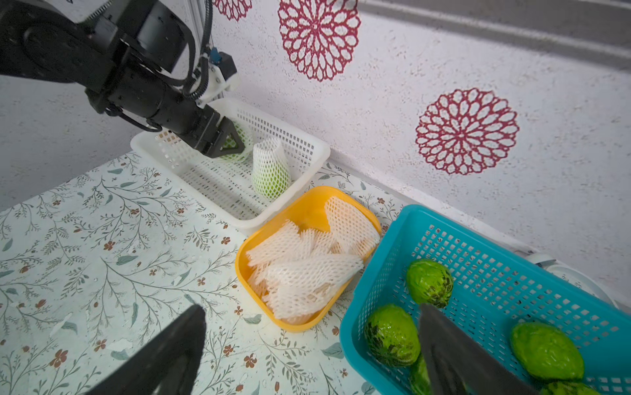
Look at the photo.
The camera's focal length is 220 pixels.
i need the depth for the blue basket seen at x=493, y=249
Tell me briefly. The camera sees the blue basket seen at x=493, y=249 at a depth of 13.2 inches.
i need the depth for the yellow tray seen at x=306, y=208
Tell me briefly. The camera sees the yellow tray seen at x=306, y=208 at a depth of 18.2 inches.
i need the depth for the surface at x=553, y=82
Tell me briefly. The camera sees the surface at x=553, y=82 at a depth of 13.5 inches.
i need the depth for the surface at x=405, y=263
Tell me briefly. The camera sees the surface at x=405, y=263 at a depth of 16.8 inches.
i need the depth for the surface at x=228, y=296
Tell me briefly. The camera sees the surface at x=228, y=296 at a depth of 14.5 inches.
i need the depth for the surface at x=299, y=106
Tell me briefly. The camera sees the surface at x=299, y=106 at a depth of 24.8 inches.
